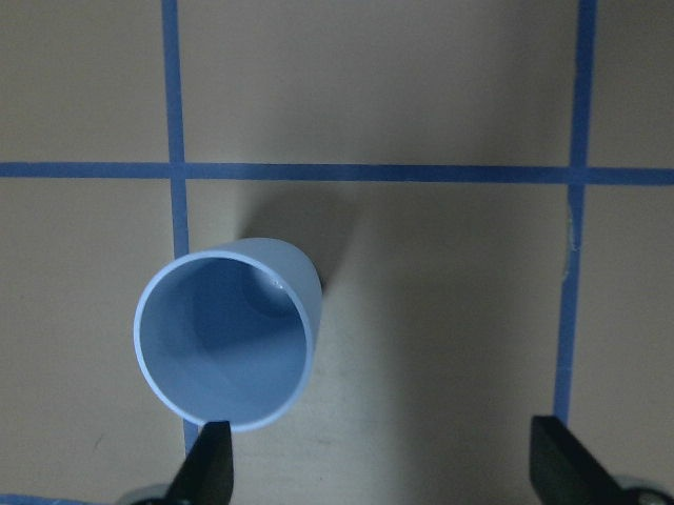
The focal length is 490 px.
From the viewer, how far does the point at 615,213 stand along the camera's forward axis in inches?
10.16

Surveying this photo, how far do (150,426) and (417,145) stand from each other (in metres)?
0.239

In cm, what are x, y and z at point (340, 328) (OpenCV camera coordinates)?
(-0.1, 4.5, 28.5)

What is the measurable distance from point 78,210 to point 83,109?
0.191 ft

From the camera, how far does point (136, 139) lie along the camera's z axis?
0.276 meters

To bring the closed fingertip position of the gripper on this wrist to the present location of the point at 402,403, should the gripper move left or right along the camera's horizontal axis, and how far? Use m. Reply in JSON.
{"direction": "right", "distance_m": 0.025}

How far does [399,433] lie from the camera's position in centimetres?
29.4

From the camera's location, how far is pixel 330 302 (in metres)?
0.282

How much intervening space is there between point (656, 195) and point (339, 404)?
8.27 inches

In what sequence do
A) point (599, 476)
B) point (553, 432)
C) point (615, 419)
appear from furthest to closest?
point (615, 419)
point (553, 432)
point (599, 476)

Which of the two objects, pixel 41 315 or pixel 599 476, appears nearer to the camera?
pixel 599 476

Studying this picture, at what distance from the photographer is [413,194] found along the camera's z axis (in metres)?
0.266

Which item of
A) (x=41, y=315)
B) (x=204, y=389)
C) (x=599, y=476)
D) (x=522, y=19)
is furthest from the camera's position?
(x=41, y=315)

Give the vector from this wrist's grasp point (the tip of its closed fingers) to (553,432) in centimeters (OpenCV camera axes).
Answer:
(4.6, -0.9, -2.8)

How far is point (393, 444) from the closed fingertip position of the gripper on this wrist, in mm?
148

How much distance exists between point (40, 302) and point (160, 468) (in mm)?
130

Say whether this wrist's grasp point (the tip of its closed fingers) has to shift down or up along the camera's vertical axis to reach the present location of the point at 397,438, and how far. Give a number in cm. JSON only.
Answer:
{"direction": "down", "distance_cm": 5.4}

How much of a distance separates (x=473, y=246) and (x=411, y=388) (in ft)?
0.300

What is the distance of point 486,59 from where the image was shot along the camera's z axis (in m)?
0.251

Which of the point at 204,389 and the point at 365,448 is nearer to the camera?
the point at 204,389

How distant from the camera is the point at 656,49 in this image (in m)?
0.243

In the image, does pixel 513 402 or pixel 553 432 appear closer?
pixel 553 432

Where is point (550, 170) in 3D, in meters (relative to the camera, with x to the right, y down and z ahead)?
(0.110, -0.043, 0.258)

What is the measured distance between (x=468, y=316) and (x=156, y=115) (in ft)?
0.684

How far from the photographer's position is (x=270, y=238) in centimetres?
27.3

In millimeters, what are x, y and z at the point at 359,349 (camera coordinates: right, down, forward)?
(11, 58, 286)

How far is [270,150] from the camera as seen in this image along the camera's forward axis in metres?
0.269
